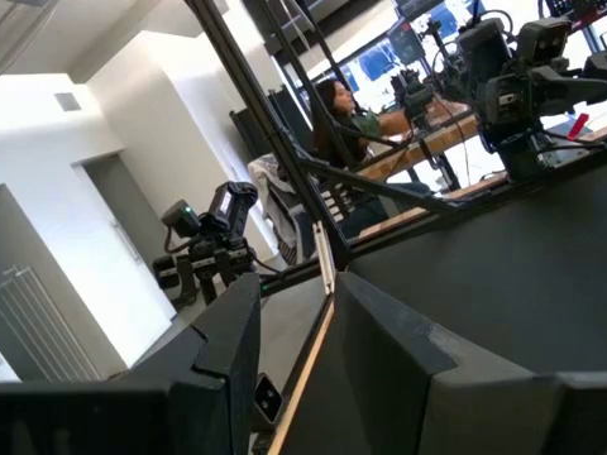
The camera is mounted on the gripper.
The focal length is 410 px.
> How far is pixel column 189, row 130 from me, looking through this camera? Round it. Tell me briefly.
4.2 m, roughly.
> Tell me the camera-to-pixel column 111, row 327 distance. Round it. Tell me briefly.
That's 3.6 m.
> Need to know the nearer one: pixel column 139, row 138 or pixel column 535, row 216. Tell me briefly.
Pixel column 535, row 216.
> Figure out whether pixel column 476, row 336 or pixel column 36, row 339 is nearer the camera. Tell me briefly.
Looks like pixel column 476, row 336.
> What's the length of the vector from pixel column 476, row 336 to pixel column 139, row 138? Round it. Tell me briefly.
I'd say 4.6 m.
